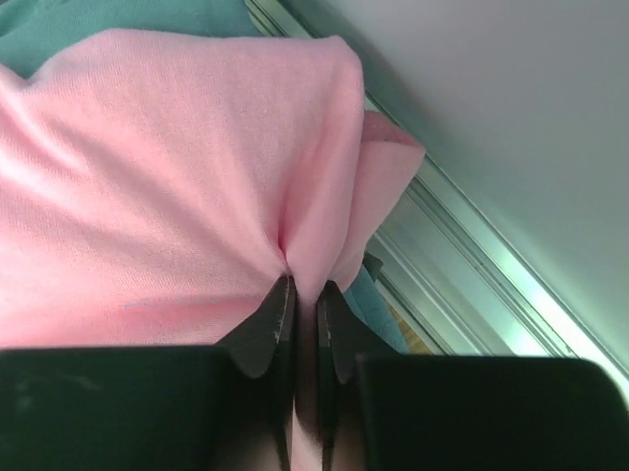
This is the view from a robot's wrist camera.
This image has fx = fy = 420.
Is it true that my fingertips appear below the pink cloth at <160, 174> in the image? Yes.
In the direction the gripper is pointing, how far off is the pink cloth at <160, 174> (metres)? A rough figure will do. Around 0.03 m.
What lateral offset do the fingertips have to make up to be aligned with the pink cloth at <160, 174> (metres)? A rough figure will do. Left 0.05 m.
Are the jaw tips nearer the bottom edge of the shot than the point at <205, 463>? No.
